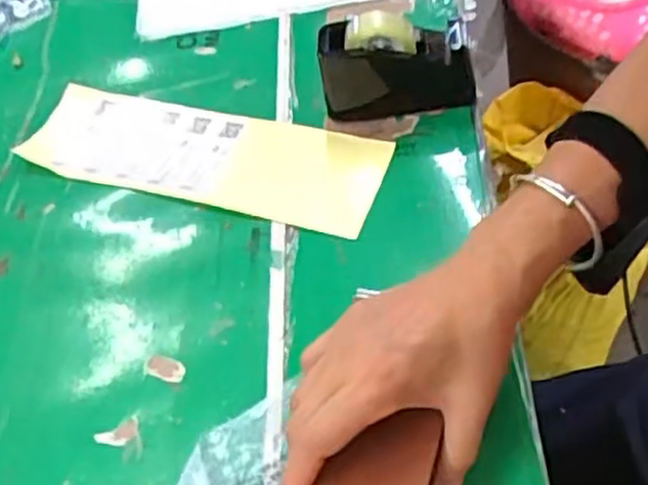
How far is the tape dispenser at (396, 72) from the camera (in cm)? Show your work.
Endpoints: (320, 70), (473, 70)
True size ≈ 11.8 cm
Size in the image = 473 − 320 = 153 px
Focal length ≈ 750 px
Distance from the camera = focal length × true size ÷ size in the image = 750 × 11.8 ÷ 153 = 57.8 cm
